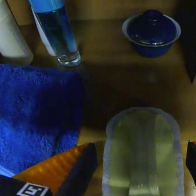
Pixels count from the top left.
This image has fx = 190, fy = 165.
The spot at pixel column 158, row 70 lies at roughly 24.4 cm from the camera.
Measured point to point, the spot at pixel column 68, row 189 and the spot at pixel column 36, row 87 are 12.1 cm apart.
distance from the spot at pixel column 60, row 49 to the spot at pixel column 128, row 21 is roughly 10.5 cm
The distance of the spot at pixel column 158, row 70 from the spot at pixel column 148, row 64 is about 1.7 cm.
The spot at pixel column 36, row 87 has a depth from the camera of 18.4 cm.
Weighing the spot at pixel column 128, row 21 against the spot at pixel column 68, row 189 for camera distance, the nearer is the spot at pixel column 68, row 189.
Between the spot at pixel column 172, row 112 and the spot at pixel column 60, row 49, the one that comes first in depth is the spot at pixel column 172, row 112.
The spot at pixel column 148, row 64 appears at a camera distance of 25.2 cm.
